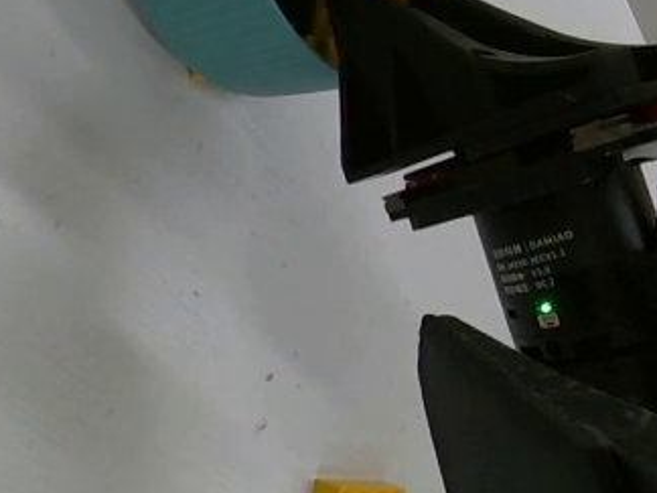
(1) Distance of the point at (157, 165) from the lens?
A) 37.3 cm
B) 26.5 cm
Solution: A)
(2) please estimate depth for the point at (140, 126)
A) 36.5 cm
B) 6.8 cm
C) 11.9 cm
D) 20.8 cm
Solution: A)
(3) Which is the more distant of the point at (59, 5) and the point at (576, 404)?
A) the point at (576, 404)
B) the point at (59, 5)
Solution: B)
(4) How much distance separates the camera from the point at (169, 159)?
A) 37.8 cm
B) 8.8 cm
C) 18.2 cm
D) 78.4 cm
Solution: A)
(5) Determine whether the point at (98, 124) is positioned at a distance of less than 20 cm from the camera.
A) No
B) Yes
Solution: A)
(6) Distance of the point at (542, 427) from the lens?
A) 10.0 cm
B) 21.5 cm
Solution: A)
